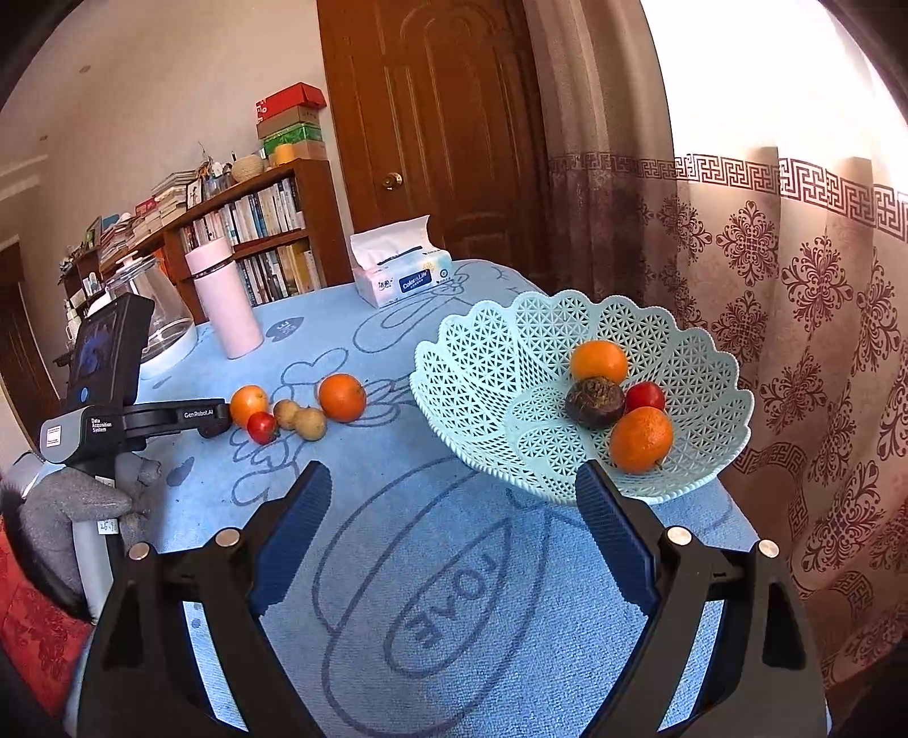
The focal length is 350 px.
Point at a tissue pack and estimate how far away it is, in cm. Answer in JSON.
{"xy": [398, 265], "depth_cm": 46.0}
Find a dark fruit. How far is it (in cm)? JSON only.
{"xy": [594, 401], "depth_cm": 20.8}
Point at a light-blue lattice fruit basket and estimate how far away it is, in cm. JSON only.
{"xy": [490, 385], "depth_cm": 25.8}
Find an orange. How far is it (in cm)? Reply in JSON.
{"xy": [641, 439], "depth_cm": 16.5}
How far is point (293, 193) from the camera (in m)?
1.08
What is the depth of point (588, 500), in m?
0.10
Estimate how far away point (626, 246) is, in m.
0.80
